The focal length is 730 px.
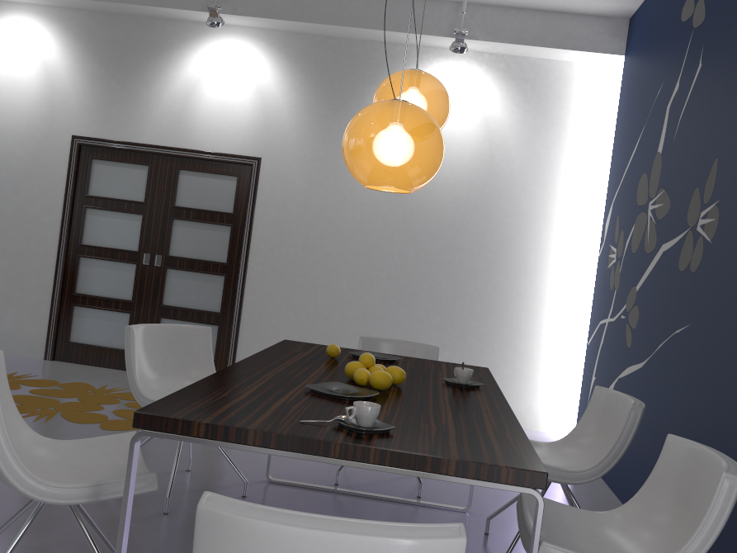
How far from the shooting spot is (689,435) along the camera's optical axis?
3527 mm

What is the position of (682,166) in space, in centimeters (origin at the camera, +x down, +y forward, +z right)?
(-63, 414, 178)

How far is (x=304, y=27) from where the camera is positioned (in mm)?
6305

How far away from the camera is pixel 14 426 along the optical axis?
2.53 m

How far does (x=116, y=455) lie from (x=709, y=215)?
294 centimetres

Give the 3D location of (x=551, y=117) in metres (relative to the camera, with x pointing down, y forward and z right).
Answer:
(-1.37, 6.29, 1.58)

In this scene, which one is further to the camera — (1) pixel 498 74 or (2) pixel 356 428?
(1) pixel 498 74

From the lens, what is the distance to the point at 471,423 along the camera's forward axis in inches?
95.6

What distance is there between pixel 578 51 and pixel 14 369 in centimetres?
536

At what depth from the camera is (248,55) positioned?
256 inches

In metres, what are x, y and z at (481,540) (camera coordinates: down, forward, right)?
(1.28, 3.56, 0.55)

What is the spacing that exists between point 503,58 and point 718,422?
13.2 ft

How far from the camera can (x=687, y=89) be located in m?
4.21

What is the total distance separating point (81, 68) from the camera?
21.8 feet

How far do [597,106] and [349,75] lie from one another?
2.17 m

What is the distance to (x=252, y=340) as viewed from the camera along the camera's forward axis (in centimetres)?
653

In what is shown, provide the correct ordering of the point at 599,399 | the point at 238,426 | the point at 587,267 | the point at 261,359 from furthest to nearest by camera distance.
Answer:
the point at 587,267 → the point at 599,399 → the point at 261,359 → the point at 238,426

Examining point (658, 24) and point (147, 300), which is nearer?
point (658, 24)

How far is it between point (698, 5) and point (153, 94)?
4.53 meters

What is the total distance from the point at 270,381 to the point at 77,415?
2.74m

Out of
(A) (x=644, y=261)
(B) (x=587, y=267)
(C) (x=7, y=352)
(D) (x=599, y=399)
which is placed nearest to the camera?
(D) (x=599, y=399)

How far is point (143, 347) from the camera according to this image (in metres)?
3.71

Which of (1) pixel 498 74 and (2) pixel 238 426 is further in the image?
(1) pixel 498 74
